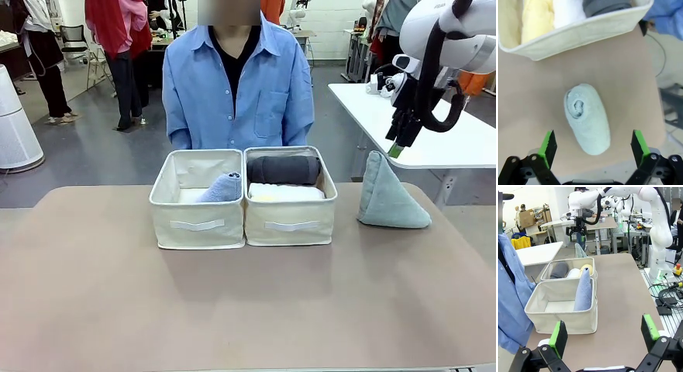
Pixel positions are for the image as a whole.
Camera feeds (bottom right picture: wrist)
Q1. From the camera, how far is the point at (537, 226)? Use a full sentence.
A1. Measured from the camera, the point at (537, 226) is 3.86 m away.

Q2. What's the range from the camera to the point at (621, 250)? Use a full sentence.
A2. From the look of it, the point at (621, 250) is 3.20 m from the camera.

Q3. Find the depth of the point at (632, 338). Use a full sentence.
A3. Along the camera's viewing axis, the point at (632, 338) is 0.51 m out.

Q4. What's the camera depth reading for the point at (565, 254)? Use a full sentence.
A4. The estimated depth of the point at (565, 254) from the camera is 3.70 m.

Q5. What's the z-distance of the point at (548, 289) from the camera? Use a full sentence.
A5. The distance between the lens and the point at (548, 289) is 0.70 m.

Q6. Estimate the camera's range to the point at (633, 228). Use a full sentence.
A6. From the look of it, the point at (633, 228) is 2.59 m from the camera.

